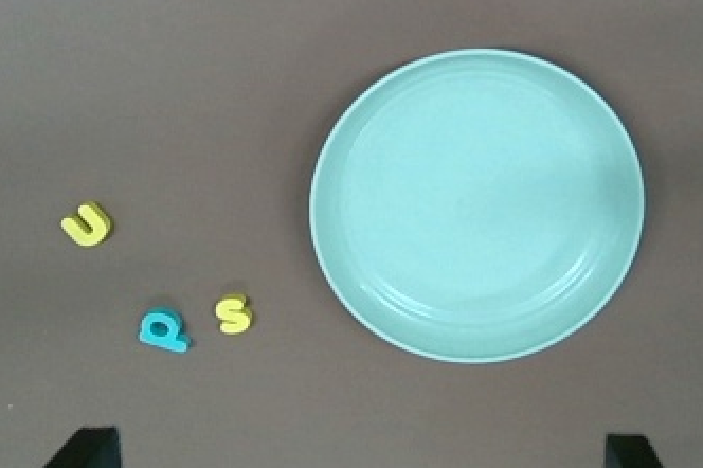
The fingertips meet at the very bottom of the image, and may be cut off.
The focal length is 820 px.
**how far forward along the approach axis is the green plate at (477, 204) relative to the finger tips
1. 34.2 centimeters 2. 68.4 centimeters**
1. 34.2 centimeters

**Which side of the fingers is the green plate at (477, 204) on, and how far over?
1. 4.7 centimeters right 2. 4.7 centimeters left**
1. 4.7 centimeters right

